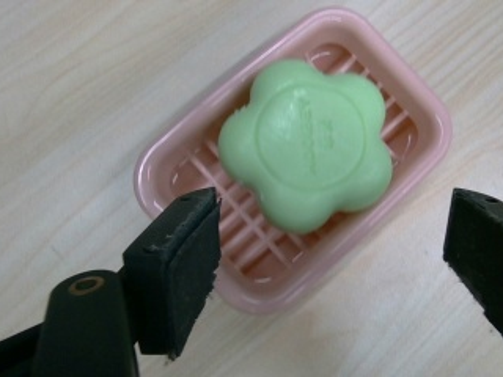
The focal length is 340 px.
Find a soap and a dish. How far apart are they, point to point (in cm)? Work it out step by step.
Soap: pixel (307, 145), depth ≈ 11.9 cm
Dish: pixel (168, 162), depth ≈ 14.1 cm
Difference in the image plane ≈ 5.7 cm
Depth difference = 14.1 - 11.9 = 2.2 cm
Straight-line distance = √(difference in the image plane² + depth difference²) = √(5.7² + 2.2²) = 6.1 cm
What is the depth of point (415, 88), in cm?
14.7
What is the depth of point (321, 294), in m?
0.165
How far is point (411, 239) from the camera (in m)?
0.172
